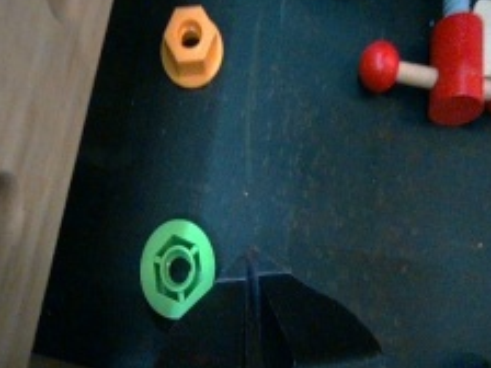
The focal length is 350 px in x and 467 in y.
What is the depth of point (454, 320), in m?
0.168
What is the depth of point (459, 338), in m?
0.167
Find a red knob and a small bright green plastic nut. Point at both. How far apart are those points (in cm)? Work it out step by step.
Red knob: pixel (378, 69), depth ≈ 17.5 cm
Small bright green plastic nut: pixel (178, 268), depth ≈ 16.8 cm
Gap across the image ≈ 12.6 cm
Depth gap = 17.5 - 16.8 = 0.7 cm
Straight-line distance = √(gap across the image² + depth gap²) = √(12.6² + 0.7²) = 12.6 cm
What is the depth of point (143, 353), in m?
0.165
